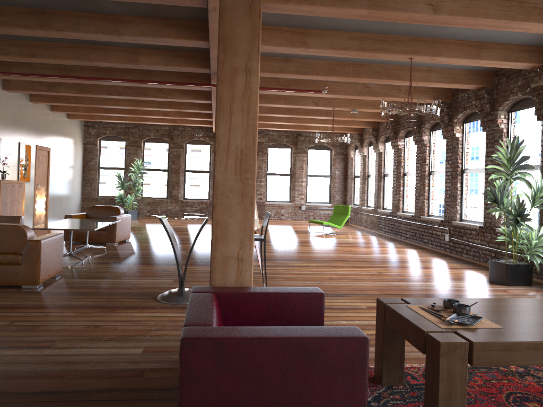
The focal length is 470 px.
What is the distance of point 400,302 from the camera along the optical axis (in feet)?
9.94

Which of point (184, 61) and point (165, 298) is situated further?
point (184, 61)

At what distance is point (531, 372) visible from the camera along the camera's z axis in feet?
10.9

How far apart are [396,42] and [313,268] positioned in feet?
11.7

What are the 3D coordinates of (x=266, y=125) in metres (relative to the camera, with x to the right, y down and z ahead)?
(-0.16, -1.79, 15.04)

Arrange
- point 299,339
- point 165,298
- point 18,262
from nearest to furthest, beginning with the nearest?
point 299,339 < point 165,298 < point 18,262

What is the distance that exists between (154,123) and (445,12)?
11.2m

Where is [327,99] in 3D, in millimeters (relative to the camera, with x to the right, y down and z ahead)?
(1284, -1881, 10778)

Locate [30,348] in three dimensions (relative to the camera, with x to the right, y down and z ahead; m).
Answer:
(-1.80, 1.25, 3.51)

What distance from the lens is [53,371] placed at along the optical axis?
3.11 m

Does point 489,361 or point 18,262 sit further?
point 18,262

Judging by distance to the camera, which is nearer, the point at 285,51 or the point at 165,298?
the point at 165,298

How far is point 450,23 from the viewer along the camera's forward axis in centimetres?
515

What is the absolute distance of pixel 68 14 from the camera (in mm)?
5893

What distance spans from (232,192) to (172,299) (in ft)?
7.43

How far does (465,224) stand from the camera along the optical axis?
898 cm

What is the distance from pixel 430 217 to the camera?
10.6m

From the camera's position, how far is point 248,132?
3214 mm

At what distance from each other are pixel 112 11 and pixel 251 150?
3.75 meters

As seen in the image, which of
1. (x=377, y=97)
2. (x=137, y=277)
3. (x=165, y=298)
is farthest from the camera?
(x=377, y=97)

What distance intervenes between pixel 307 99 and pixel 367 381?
29.6 ft

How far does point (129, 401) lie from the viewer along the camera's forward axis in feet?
8.94

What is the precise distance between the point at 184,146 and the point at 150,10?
1092cm
